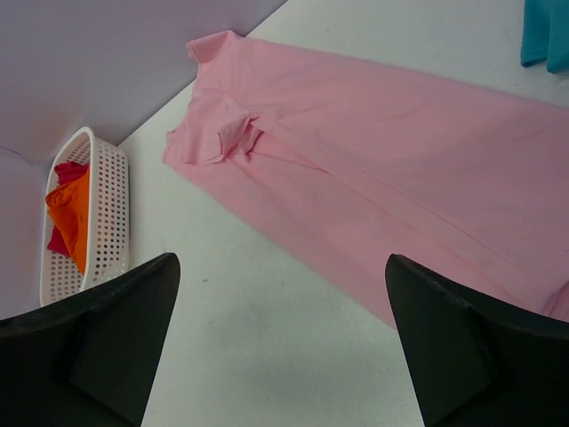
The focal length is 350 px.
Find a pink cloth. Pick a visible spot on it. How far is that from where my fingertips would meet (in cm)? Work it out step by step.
Where the fingertips would meet: at (275, 256), depth: about 14.9 cm
Pink cloth: at (358, 162), depth: about 36.7 cm
Forward = object depth - fingertip depth = 36.7 - 14.9 = 21.8 cm
Right of the fingertips: about 8.3 cm
Down from the fingertips: about -7.1 cm
Straight-line distance = sqrt(forward^2 + right^2 + down^2) = sqrt(21.8^2 + 8.3^2 + (-7.1)^2) = 24.4 cm
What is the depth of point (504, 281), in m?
0.266
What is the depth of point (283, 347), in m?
0.392
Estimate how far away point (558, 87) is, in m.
0.263
